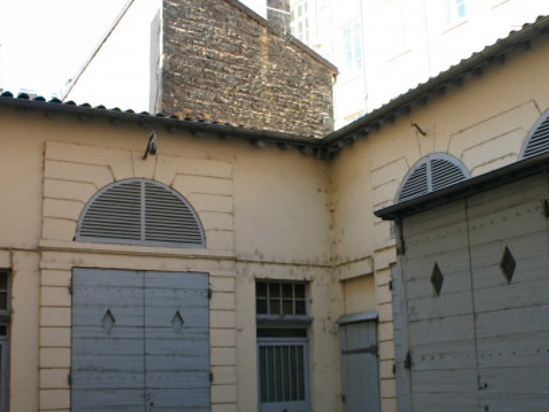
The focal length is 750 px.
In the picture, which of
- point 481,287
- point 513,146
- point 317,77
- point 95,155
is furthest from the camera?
point 317,77

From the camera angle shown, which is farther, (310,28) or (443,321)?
(310,28)

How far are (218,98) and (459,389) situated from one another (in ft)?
32.2

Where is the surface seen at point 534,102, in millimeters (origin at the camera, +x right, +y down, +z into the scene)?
(3271, -1297, 9346)

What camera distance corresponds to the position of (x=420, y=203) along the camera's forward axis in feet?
26.0

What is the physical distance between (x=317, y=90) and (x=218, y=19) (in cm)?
264

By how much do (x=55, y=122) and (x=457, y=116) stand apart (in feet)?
19.3

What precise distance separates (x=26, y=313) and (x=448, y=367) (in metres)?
6.12

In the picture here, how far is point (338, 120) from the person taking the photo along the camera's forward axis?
29.9 metres

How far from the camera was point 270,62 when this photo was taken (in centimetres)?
1663

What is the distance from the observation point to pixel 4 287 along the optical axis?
1074 centimetres

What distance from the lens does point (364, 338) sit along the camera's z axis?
1196 centimetres

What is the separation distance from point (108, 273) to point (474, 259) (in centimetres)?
589

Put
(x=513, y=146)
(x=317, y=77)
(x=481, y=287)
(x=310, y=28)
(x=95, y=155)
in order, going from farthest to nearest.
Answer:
1. (x=310, y=28)
2. (x=317, y=77)
3. (x=95, y=155)
4. (x=513, y=146)
5. (x=481, y=287)

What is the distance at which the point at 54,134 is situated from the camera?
1135cm

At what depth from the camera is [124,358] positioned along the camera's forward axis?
431 inches

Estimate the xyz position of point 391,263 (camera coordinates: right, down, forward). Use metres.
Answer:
(1.80, 0.89, 11.41)

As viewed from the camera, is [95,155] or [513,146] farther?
[95,155]

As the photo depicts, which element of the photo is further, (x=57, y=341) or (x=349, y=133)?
(x=349, y=133)

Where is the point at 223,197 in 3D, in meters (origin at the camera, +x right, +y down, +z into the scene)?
(-0.82, -0.13, 12.28)

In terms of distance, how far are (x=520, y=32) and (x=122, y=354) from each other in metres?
6.98

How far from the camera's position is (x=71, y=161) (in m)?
11.4

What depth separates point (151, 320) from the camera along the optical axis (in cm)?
1127
